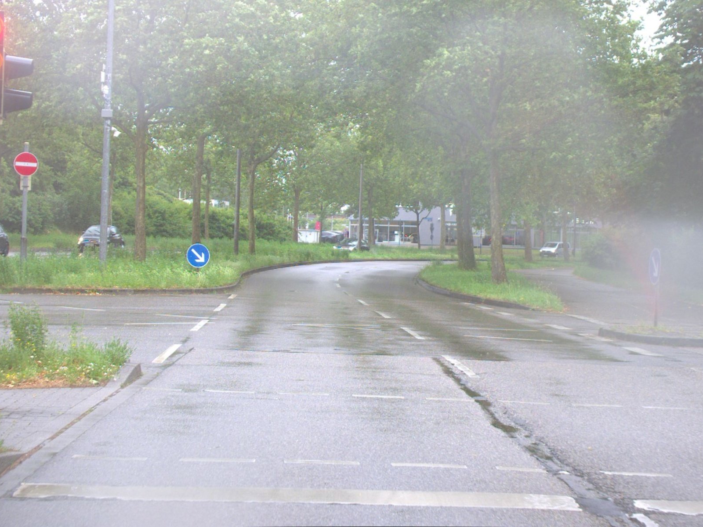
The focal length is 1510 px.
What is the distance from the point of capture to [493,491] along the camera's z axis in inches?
366

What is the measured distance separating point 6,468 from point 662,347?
15.6m

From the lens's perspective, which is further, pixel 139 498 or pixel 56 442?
pixel 56 442

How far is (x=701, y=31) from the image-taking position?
46820 millimetres

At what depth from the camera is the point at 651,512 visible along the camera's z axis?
347 inches

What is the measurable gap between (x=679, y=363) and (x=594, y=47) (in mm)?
25462

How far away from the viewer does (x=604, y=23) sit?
45.9 metres

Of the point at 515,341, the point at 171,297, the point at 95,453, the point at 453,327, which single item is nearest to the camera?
the point at 95,453

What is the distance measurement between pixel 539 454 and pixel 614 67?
3813 cm

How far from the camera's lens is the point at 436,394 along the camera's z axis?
1497cm

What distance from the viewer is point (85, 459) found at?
10.1m

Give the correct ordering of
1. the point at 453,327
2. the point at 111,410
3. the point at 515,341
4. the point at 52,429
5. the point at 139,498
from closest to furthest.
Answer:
1. the point at 139,498
2. the point at 52,429
3. the point at 111,410
4. the point at 515,341
5. the point at 453,327

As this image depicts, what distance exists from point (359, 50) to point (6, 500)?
41172 mm

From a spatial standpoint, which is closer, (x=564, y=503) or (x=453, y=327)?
(x=564, y=503)

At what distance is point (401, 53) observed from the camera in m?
47.2

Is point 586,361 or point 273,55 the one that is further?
point 273,55

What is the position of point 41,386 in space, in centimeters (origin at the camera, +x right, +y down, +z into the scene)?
(-290, 114, 1411)

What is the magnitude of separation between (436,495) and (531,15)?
38.0m

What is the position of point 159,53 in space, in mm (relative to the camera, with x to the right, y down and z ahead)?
(-5472, -5951, 42900)

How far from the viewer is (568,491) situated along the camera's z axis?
31.0 ft

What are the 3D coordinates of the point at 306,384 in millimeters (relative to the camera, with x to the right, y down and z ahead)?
(-458, 1223, 15297)

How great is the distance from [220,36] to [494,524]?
3563 cm

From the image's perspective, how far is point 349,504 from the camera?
8658mm
